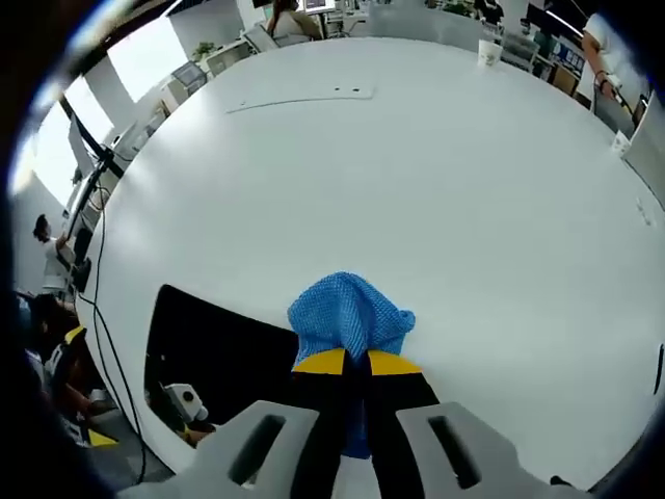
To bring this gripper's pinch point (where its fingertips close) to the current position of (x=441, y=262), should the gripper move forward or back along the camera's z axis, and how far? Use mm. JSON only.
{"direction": "forward", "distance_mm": 29}

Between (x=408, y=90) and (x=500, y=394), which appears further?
(x=408, y=90)

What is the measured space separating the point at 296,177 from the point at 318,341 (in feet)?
0.535

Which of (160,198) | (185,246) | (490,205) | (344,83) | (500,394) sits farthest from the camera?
(344,83)

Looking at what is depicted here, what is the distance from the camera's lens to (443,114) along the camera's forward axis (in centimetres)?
23.6

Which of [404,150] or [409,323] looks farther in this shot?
[404,150]

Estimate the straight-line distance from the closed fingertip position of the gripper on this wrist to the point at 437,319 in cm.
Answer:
5.7

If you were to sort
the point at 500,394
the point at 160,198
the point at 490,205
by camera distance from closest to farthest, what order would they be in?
1. the point at 500,394
2. the point at 490,205
3. the point at 160,198

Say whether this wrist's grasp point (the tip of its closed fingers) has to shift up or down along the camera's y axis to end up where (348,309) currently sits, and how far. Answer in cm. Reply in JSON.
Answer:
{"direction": "up", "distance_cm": 2.8}

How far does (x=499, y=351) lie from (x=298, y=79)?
20.37 inches

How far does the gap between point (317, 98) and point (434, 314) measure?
1.101 ft

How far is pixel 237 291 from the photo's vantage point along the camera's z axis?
0.167 m

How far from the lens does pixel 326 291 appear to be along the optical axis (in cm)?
10.8

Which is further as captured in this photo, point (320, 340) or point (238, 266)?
point (238, 266)

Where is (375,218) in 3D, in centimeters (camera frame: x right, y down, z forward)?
(2.6, -2.8, 17.8)

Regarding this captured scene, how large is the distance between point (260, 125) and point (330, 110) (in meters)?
0.108

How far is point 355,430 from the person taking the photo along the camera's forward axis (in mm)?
81

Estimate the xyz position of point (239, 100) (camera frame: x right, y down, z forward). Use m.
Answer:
(-0.220, -0.320, 0.336)

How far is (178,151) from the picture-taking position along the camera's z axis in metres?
0.298

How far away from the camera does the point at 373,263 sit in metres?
0.163

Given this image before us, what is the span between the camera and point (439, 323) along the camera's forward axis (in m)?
0.139

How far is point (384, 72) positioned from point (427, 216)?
345mm

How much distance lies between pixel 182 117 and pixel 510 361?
783mm

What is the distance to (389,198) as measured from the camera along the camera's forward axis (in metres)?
0.185

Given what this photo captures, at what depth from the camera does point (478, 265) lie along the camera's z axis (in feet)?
0.497

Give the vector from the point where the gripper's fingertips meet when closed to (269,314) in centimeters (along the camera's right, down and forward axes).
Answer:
(-6.8, -0.8, 2.8)

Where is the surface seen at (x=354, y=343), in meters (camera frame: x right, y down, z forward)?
(0.005, 0.045, 0.101)
